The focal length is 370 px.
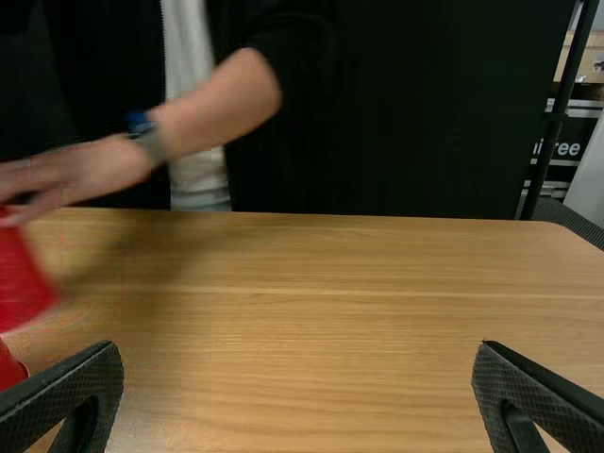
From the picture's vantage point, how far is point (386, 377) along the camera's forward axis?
0.317 metres

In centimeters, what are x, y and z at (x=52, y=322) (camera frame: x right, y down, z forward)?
(-24.8, 9.6, 37.0)

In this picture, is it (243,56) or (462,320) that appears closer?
(462,320)

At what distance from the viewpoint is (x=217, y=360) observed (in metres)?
0.329

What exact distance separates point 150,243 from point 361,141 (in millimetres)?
405

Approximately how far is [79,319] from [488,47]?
71.7cm

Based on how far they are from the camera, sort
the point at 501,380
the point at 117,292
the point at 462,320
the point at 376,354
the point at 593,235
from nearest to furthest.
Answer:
the point at 501,380
the point at 376,354
the point at 462,320
the point at 117,292
the point at 593,235

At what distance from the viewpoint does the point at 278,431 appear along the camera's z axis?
0.269 m

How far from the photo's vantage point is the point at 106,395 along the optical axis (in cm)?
8.8

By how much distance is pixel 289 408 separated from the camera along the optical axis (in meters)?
0.287

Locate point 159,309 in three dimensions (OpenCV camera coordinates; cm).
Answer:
(-14.7, 8.7, 39.3)

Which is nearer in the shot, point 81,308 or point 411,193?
point 81,308

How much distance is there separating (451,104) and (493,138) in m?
0.105

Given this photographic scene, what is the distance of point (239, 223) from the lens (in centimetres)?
59.7

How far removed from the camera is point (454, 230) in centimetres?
59.2

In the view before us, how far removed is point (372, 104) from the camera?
64.9cm

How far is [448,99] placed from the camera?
0.645 metres

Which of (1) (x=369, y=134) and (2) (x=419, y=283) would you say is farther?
(1) (x=369, y=134)

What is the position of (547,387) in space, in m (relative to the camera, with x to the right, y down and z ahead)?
(0.047, 0.030, 0.067)

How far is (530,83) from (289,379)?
644 millimetres

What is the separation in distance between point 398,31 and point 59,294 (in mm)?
626

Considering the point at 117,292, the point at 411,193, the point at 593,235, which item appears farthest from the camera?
the point at 593,235

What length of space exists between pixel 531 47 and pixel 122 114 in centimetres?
70.3
